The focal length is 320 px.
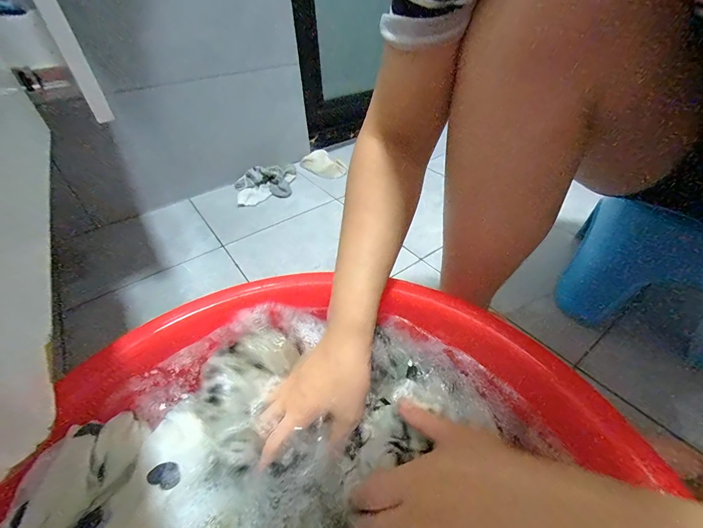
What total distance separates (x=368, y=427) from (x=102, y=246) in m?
0.668

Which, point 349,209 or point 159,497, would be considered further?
point 349,209

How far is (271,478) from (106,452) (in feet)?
0.437

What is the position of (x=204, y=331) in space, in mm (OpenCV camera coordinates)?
(-160, 74, 349)

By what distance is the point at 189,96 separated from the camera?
2.390 feet

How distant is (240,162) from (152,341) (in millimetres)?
782

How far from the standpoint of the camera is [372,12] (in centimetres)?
103.2

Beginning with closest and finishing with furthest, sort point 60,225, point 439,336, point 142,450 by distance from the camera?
1. point 142,450
2. point 439,336
3. point 60,225

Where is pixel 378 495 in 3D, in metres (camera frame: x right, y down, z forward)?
(0.021, 0.180, 0.250)

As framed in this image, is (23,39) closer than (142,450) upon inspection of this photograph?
No

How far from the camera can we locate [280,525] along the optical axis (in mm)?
231

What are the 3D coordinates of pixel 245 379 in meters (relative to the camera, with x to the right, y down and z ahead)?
(-0.105, 0.115, 0.320)

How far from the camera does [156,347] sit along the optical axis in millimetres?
326

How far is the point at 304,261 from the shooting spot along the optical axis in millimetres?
644

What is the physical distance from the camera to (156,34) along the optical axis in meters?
0.591

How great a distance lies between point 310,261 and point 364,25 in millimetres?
859

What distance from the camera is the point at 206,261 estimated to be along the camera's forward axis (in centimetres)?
65.5

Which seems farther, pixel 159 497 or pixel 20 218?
pixel 20 218

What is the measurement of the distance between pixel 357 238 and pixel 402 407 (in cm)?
16.2

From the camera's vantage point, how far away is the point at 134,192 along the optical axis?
73.0 centimetres

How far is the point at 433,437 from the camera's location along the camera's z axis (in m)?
0.268

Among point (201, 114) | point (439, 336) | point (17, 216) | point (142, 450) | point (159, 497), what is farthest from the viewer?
point (201, 114)

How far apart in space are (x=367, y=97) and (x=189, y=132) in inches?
25.93
